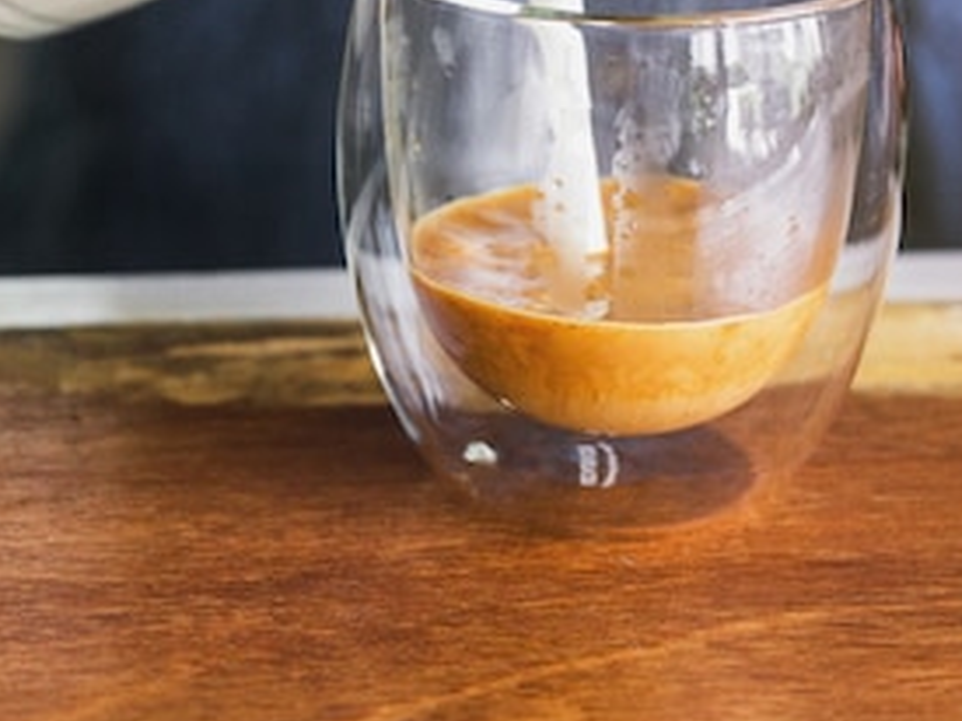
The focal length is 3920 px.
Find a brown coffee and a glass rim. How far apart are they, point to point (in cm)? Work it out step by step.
Brown coffee: at (645, 323), depth ≈ 56.0 cm
Glass rim: at (638, 22), depth ≈ 54.6 cm
Offset across the image ≈ 4.3 cm
Depth offset = 56.0 - 54.6 = 1.4 cm
Total distance = √(offset across the image² + depth offset²) = √(4.3² + 1.4²) = 4.5 cm
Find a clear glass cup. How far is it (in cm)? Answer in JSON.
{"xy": [683, 194], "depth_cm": 56.0}
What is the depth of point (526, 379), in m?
0.568
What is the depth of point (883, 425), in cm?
61.8
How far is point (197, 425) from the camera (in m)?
0.603
